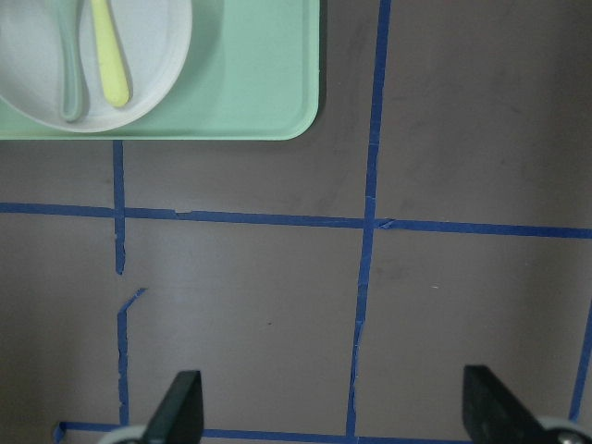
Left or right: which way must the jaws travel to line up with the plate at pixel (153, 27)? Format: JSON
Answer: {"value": "left"}
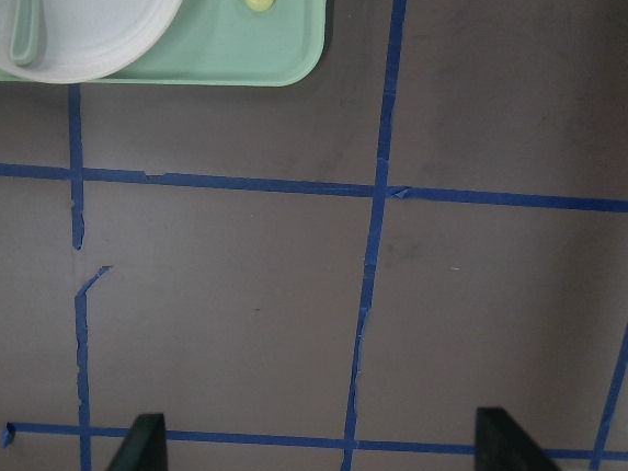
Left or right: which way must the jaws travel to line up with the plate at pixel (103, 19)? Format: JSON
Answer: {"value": "left"}
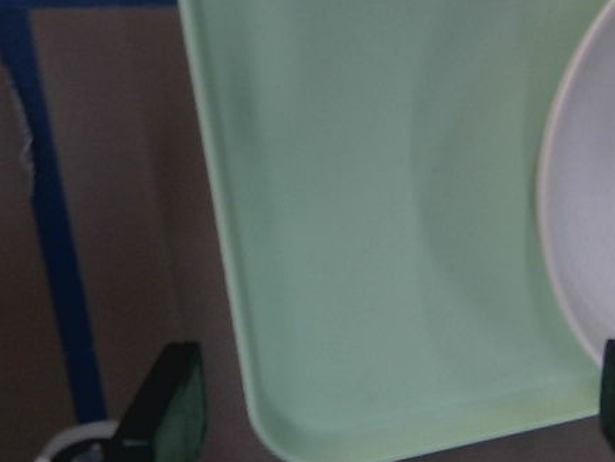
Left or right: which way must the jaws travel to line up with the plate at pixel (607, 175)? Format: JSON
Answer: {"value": "right"}
